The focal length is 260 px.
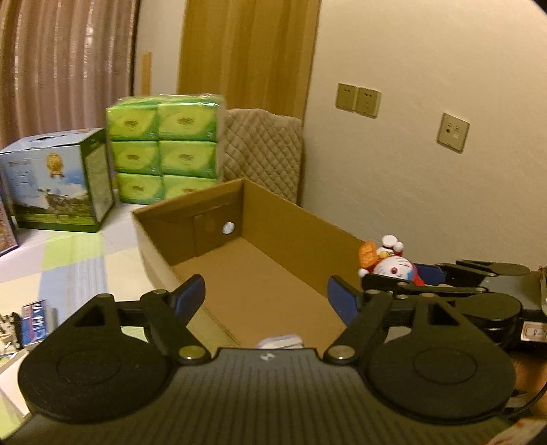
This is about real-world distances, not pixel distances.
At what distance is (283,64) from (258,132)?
10.53 inches

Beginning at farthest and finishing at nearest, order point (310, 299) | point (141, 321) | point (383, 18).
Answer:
point (383, 18) > point (310, 299) > point (141, 321)

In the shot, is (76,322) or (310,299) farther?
(310,299)

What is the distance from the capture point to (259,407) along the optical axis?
4.2cm

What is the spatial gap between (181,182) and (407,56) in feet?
2.358

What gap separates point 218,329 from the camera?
196 millimetres

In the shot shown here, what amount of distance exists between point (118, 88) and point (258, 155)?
1.005 meters

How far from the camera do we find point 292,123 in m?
0.836

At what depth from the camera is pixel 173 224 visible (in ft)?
1.257

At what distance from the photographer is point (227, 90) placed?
697mm

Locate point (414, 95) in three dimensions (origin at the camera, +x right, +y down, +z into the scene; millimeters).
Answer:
(425, -348, 584)

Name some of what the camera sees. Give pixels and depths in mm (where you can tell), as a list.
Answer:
- white plug adapter (281, 341)
- open box (293, 219): 398 mm

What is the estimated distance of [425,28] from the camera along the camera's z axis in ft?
1.541

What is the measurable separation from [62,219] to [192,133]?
35.3 centimetres

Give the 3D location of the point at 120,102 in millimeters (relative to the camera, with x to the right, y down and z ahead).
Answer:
(-332, -258, 468)

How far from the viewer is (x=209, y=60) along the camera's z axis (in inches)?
24.08

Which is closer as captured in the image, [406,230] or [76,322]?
[76,322]

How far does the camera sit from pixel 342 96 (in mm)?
782
